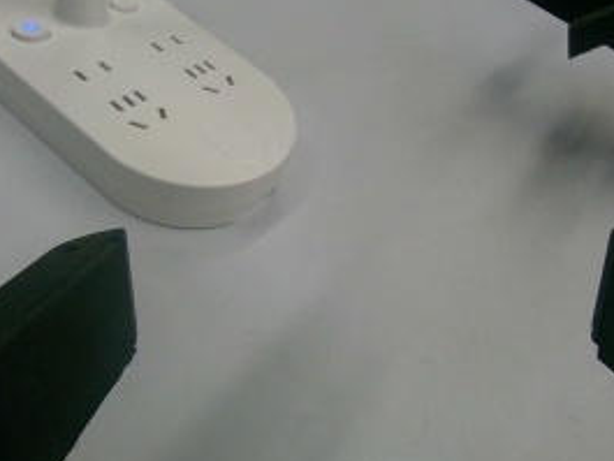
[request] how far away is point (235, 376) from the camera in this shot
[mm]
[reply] 196
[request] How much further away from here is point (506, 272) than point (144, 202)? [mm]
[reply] 57
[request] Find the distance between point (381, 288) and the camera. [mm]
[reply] 240
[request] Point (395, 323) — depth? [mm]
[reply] 231
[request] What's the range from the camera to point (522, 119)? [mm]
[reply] 373
